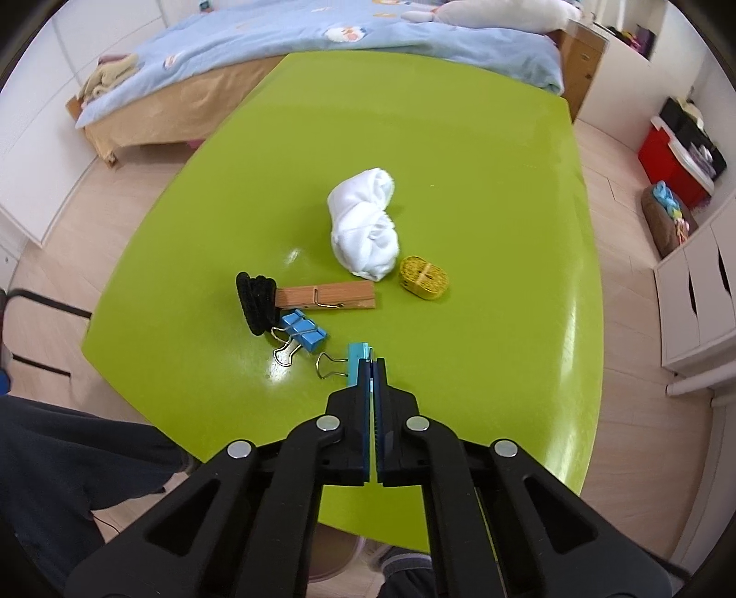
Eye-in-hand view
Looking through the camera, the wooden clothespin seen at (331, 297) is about 6.5 inches away.
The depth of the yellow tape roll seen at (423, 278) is 6.6 inches.
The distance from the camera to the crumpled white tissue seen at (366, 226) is 6.1 inches.
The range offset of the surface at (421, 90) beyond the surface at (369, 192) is 4.5 inches.
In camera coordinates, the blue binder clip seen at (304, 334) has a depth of 6.3 inches.
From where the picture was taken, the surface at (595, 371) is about 6.2 inches away.
